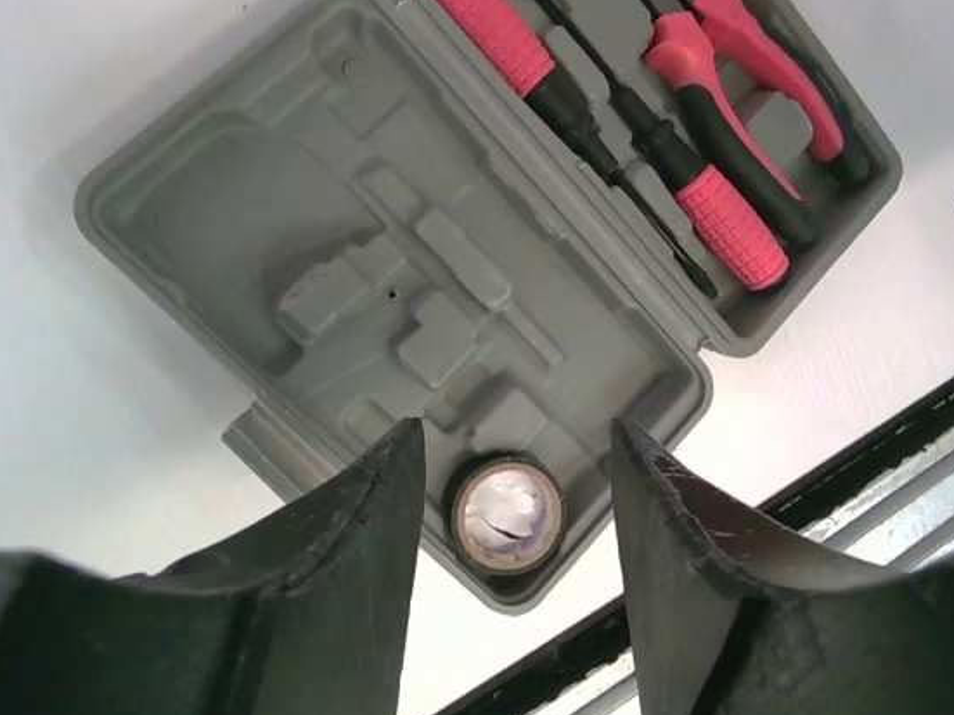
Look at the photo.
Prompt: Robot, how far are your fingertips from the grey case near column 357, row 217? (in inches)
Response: 5.0 inches

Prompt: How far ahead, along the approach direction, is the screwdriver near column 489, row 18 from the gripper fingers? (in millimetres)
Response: 157 millimetres

